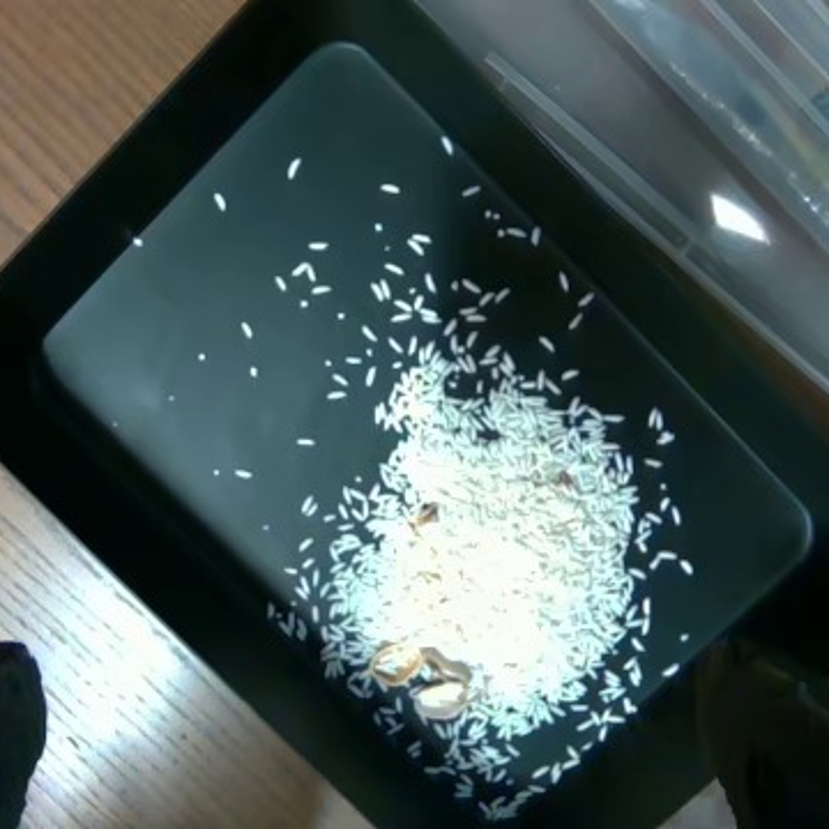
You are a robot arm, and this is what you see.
Should you shift left or right to be lined up with the black tray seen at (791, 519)?
[A] left
[B] right
=> B
What's the remaining forward stroke to the black tray?
[A] 15.2 centimetres
[B] 8.0 centimetres
=> A
